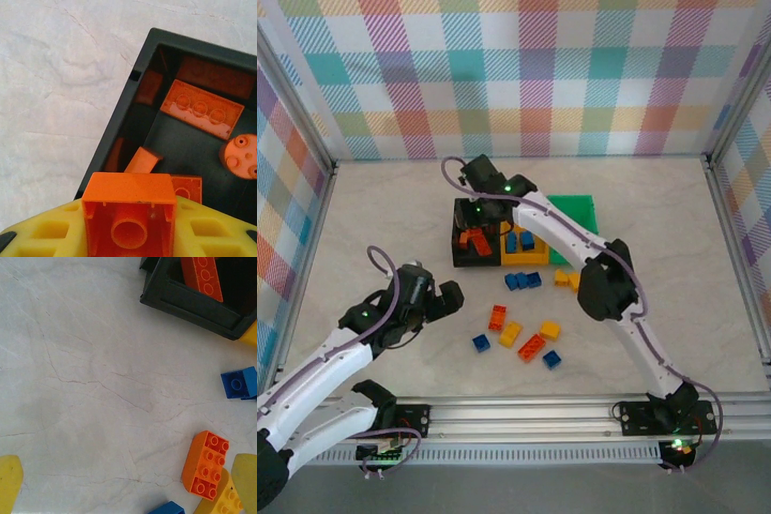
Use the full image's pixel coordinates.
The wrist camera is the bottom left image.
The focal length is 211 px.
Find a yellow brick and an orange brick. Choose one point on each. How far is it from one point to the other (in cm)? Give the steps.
Yellow brick: at (221, 503), depth ≈ 21.2 cm
Orange brick: at (205, 462), depth ≈ 21.0 cm
Gap across the image ≈ 4.6 cm
Depth gap = 21.2 − 21.0 = 0.2 cm
Straight-line distance = √(gap across the image² + depth gap²) = √(4.6² + 0.2²) = 4.6 cm
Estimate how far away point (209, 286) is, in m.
0.23
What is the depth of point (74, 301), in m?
0.20
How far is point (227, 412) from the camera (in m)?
0.25
